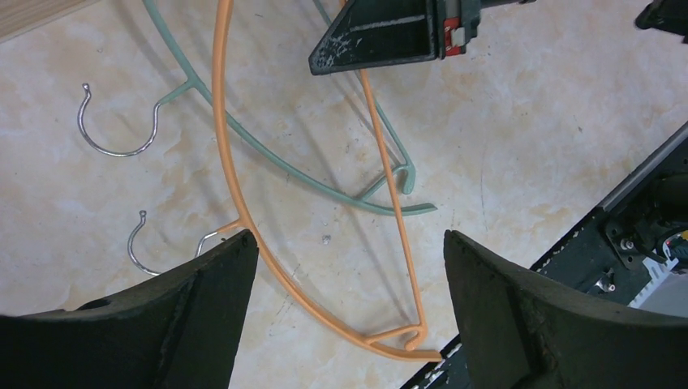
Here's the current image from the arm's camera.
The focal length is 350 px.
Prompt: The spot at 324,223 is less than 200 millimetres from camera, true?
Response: no

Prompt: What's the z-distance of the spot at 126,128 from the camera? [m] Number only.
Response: 0.279

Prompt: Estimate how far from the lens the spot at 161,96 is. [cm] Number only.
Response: 28.6

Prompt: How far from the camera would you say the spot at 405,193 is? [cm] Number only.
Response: 33.9

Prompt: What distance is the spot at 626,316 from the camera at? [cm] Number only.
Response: 6.1

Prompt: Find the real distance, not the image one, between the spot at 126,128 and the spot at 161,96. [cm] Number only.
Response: 3.7

